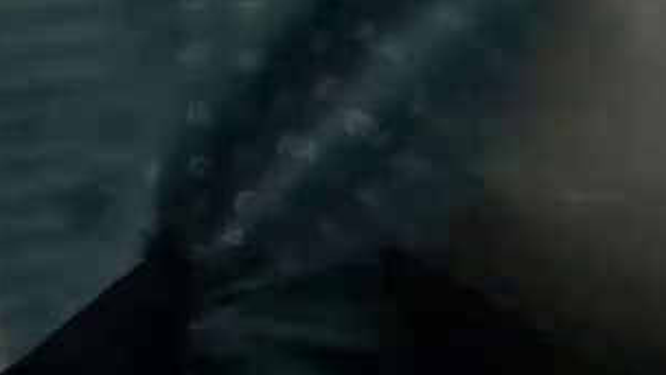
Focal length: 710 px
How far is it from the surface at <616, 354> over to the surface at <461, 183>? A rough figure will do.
4 cm

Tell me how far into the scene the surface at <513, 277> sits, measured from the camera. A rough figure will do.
13 cm

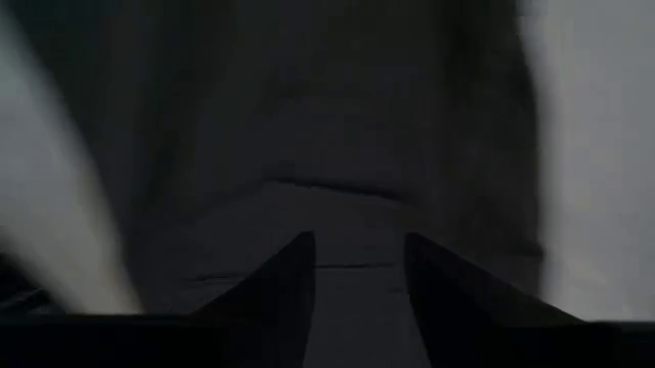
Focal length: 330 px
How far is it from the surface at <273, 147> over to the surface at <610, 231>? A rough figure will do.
21 cm

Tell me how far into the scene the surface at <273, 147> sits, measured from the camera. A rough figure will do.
21 cm

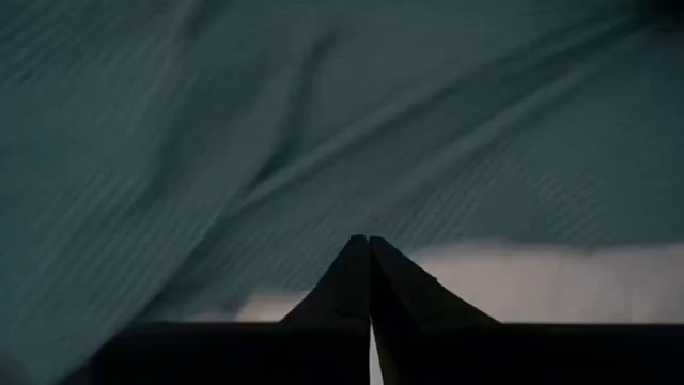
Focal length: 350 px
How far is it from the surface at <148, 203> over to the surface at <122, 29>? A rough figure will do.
14 cm

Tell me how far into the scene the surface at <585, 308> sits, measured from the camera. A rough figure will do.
31 cm

